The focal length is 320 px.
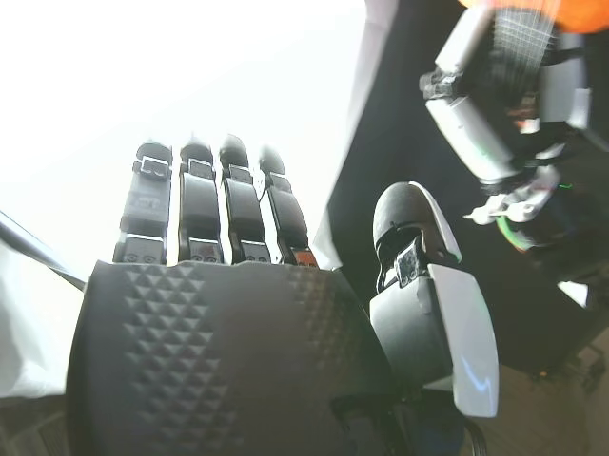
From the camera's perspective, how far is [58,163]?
0.374 metres

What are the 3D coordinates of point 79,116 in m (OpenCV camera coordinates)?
(-0.279, -0.159, 0.366)

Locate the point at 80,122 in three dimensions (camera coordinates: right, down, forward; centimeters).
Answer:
(-28.0, -15.4, 37.0)

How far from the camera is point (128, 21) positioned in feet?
1.149

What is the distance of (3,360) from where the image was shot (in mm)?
414

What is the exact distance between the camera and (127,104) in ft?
1.280

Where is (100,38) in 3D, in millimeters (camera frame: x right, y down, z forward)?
(-240, -238, 343)

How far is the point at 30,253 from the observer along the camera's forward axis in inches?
13.84

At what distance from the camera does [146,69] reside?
38.4 cm

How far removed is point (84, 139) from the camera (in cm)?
37.9

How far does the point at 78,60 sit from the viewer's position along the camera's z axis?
34.1cm

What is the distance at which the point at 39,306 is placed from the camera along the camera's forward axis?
444mm
